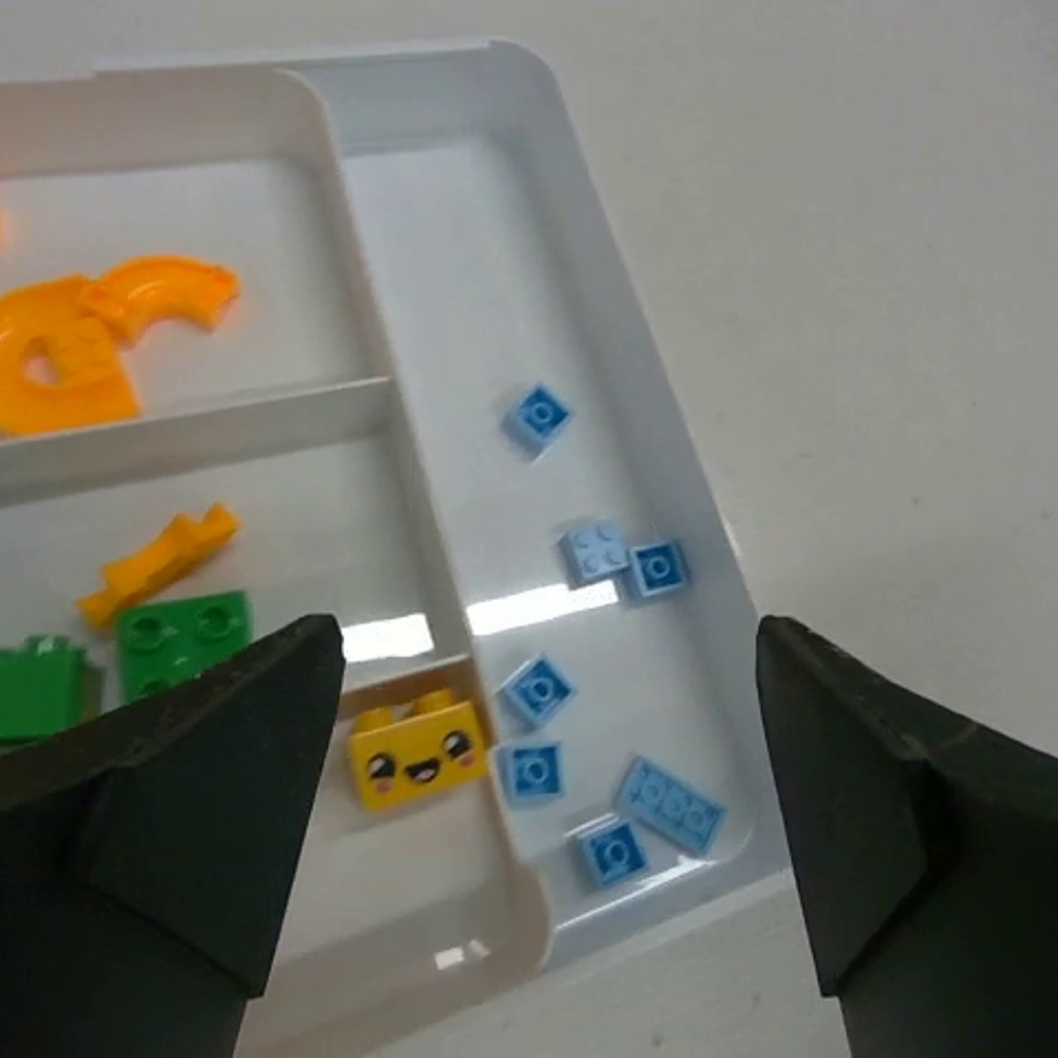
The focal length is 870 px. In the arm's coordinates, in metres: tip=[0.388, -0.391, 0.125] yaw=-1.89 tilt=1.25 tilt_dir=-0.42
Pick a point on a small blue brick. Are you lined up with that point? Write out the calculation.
Small blue brick: at (655, 794)
Spot straight below the gripper: (487, 702)
Offset right in the image ≈ 0.057 m
Offset up in the image ≈ -0.020 m
Image right, in the arm's axes = (cos(yaw), sin(yaw)) = (cos(-1.89), sin(-1.89)) = (-0.314, -0.949)
Image up, in the arm's axes = (-sin(yaw), cos(yaw)) = (0.949, -0.314)
Move = offset right * image right + offset up * image up = 0.057 * (-0.314, -0.949) + (-0.020) * (0.949, -0.314) = (-0.037, -0.048) m
Goal = tip + move = (0.388, -0.391) + (-0.037, -0.048) = (0.351, -0.439) m
Distance to move = sqrt((-0.037)^2 + (-0.048)^2) = 0.061 m
Lined up (within 0.02 m)? 0.061 >= 0.02, so no
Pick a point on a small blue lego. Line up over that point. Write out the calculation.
Small blue lego: at (536, 693)
Spot straight below the gripper: (487, 702)
Offset right in the image ≈ 0.020 m
Offset up in the image ≈ 0.009 m
Image right, in the arm's axes = (cos(yaw), sin(yaw)) = (cos(-1.89), sin(-1.89)) = (-0.314, -0.949)
Image up, in the arm's axes = (-sin(yaw), cos(yaw)) = (0.949, -0.314)
Move = offset right * image right + offset up * image up = 0.020 * (-0.314, -0.949) + 0.009 * (0.949, -0.314) = (0.002, -0.022) m
Goal = tip + move = (0.388, -0.391) + (0.002, -0.022) = (0.390, -0.413) m
Distance to move = sqrt(0.002^2 + (-0.022)^2) = 0.022 m
Lined up before the move (within 0.02 m)? 0.022 >= 0.02, so no
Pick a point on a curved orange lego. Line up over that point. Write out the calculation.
Curved orange lego: at (144, 292)
Spot straight below the gripper: (487, 702)
Offset right in the image ≈ -0.101 m
Offset up in the image ≈ 0.116 m
Image right, in the arm's axes = (cos(yaw), sin(yaw)) = (cos(-1.89), sin(-1.89)) = (-0.314, -0.949)
Image up, in the arm's axes = (-sin(yaw), cos(yaw)) = (0.949, -0.314)
Move = offset right * image right + offset up * image up = -0.101 * (-0.314, -0.949) + 0.116 * (0.949, -0.314) = (0.142, 0.059) m
Goal = tip + move = (0.388, -0.391) + (0.142, 0.059) = (0.530, -0.332) m
Distance to move = sqrt(0.142^2 + 0.059^2) = 0.154 m
Lined up before the move (within 0.02 m)? 0.154 >= 0.02, so no
